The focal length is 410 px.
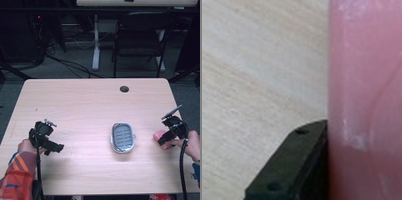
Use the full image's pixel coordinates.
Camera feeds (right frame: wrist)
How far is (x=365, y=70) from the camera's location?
79 mm

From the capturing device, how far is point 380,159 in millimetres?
79

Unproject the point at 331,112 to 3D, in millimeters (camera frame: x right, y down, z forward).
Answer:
(6, 3, 85)

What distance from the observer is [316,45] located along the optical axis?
128mm

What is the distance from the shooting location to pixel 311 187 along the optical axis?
7.8cm

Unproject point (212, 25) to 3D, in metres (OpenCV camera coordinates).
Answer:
(-0.027, -0.023, 0.140)

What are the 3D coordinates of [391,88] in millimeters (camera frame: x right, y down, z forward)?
(17, -2, 77)

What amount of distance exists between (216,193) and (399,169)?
0.081 meters

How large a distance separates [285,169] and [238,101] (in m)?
0.063

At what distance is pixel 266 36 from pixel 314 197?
67 mm

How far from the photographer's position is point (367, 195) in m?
0.081

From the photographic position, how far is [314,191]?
0.080 metres

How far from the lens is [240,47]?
0.449 ft

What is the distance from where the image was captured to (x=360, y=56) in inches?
3.14

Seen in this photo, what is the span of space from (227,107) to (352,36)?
6.9 cm

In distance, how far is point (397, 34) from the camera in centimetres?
7.7
